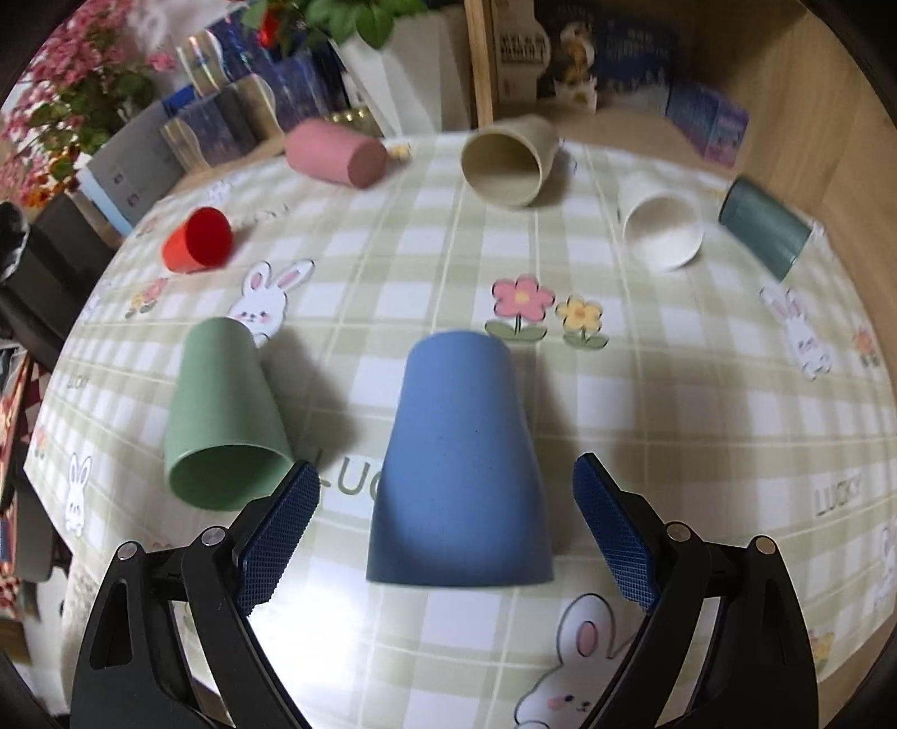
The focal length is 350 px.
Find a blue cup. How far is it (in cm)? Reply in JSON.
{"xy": [459, 510], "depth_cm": 10.0}
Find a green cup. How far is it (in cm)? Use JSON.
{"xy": [229, 454], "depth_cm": 18.0}
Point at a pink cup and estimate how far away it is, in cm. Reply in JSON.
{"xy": [322, 150], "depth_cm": 27.9}
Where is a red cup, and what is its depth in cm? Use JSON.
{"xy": [200, 244], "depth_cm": 26.4}
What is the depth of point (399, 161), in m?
0.332
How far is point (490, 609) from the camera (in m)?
0.138
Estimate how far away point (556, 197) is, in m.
0.273
